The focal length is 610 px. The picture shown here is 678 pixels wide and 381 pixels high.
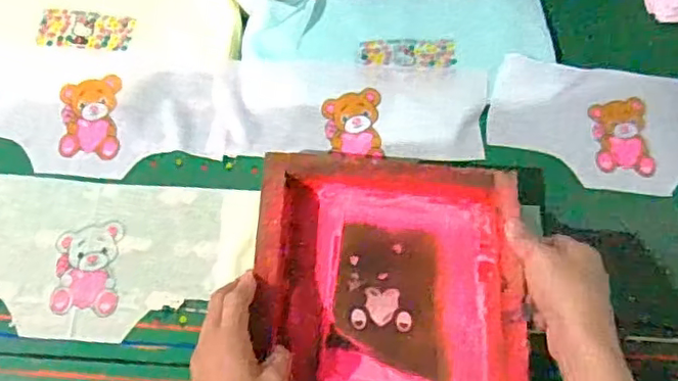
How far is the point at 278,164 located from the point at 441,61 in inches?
8.63

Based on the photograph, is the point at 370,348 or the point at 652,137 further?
the point at 652,137

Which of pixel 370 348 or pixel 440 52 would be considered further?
pixel 440 52

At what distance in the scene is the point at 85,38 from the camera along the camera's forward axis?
626 mm

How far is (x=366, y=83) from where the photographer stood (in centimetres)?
63.5

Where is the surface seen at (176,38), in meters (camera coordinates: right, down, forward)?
(-0.173, -0.162, 0.634)

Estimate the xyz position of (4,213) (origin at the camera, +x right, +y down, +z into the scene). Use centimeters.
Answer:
(-32.7, 2.3, 58.3)

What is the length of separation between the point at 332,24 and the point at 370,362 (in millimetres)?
345

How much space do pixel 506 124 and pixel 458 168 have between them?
9.2cm

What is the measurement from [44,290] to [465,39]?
492 millimetres

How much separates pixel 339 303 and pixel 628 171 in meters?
0.33

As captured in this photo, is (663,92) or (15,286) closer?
(15,286)

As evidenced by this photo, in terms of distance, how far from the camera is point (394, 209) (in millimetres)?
619

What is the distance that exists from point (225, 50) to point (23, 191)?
0.25 m

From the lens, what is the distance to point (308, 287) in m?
0.58

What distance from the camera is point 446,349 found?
58.1 cm

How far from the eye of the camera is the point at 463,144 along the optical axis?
63.6 cm

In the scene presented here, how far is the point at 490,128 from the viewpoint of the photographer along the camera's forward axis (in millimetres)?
642

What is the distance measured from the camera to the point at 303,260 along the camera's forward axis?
589 mm

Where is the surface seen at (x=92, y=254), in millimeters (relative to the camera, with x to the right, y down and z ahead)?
(-235, 61, 574)

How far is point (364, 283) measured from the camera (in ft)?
1.93
